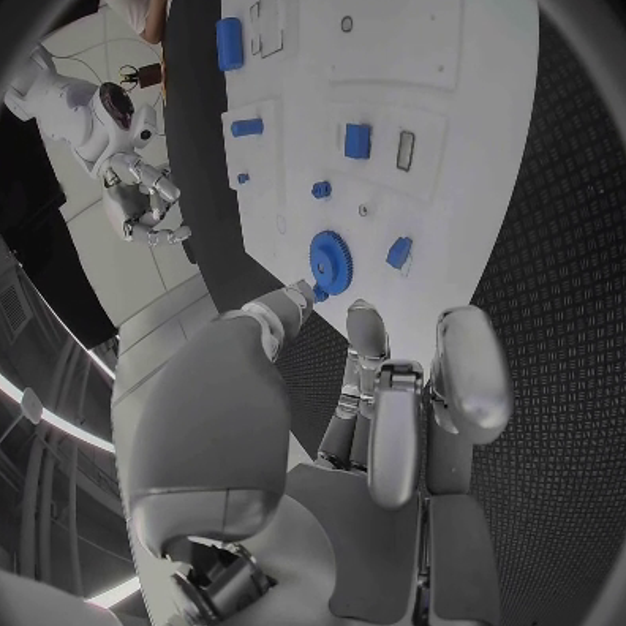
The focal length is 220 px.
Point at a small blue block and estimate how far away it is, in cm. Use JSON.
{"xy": [359, 136], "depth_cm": 12.9}
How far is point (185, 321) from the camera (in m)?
2.176
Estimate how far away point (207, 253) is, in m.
0.764
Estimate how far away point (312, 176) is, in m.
0.209
